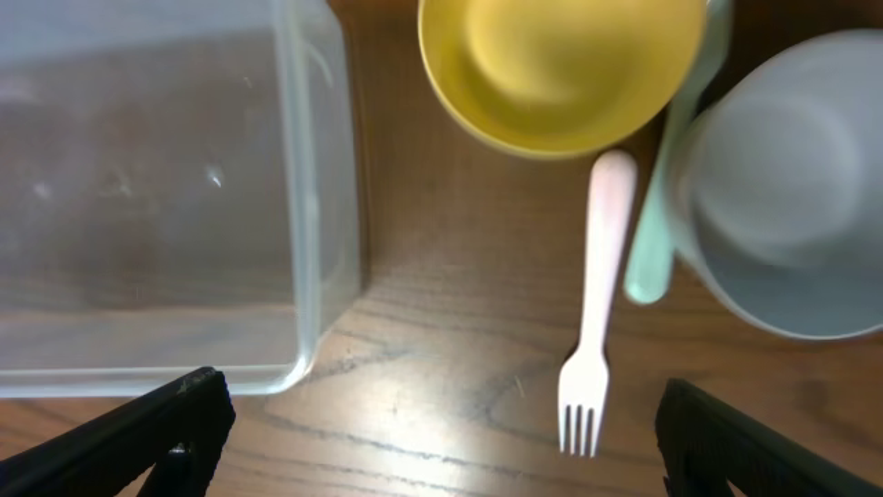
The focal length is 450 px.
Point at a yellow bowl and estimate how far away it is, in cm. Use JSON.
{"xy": [560, 69], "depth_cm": 23.0}
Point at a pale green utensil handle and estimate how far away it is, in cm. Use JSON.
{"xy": [656, 249], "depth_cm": 22.5}
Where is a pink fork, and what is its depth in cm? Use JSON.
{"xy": [595, 304], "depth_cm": 23.4}
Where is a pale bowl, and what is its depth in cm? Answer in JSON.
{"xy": [792, 193], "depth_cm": 21.9}
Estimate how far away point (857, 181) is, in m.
0.21
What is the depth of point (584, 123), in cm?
22.5
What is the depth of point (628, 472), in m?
0.25
